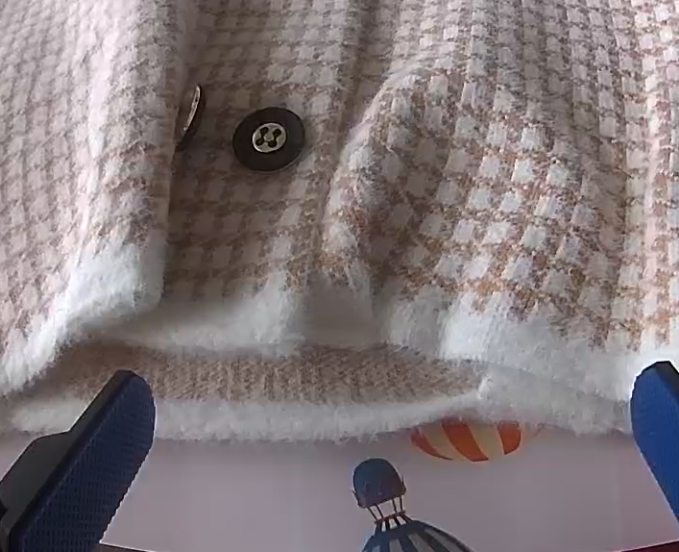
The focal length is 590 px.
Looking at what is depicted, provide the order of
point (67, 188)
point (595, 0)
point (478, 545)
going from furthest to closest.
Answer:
point (595, 0) → point (67, 188) → point (478, 545)

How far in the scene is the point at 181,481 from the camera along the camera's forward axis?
17.6cm

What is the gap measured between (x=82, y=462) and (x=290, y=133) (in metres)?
0.15

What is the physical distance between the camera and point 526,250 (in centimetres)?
17.6

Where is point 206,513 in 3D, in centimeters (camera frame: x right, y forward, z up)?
(-4.2, 17.0, -7.4)

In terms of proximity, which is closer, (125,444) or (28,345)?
(125,444)

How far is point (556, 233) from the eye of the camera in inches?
7.01

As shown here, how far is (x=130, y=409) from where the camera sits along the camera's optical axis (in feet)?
0.33

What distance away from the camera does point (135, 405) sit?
0.10 m

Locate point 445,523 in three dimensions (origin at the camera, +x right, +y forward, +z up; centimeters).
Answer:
(2.9, 16.1, -7.3)

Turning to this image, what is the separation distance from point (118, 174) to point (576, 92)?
180mm

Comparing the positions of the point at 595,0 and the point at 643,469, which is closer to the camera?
the point at 643,469

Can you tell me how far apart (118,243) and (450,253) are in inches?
4.00

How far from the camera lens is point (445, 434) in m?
0.17

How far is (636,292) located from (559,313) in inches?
1.14

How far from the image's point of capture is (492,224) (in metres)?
0.18

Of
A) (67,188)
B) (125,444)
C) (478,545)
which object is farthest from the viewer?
(67,188)

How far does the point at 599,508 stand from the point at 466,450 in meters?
0.04

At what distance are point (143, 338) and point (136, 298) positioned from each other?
1.8cm

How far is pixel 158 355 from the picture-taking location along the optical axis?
0.18m

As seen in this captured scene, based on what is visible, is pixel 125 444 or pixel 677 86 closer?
pixel 125 444

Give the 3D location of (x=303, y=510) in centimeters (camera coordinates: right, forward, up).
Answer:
(-1.2, 16.7, -7.0)

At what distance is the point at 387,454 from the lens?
172 mm
